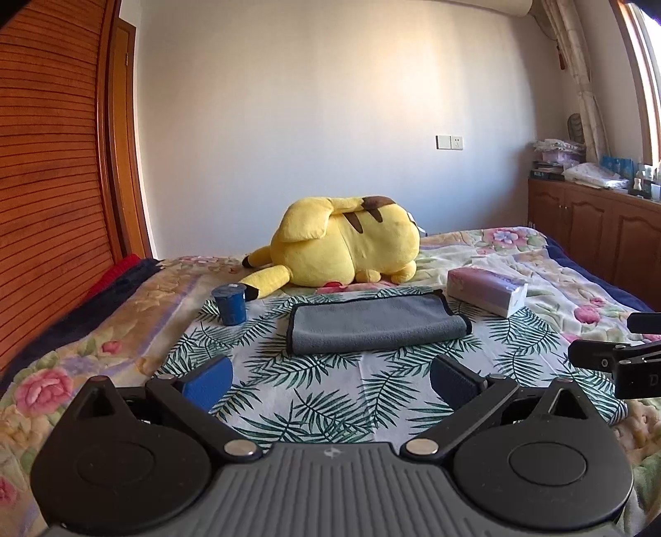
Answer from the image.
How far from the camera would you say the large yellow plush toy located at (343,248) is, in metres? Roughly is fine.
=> 0.76m
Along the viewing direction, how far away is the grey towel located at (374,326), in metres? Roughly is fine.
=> 0.51m
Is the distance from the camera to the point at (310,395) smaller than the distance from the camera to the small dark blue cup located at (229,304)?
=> Yes
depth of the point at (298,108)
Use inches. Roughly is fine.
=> 61in
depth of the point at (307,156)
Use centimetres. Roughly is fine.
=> 165cm
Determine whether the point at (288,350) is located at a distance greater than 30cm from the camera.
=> Yes
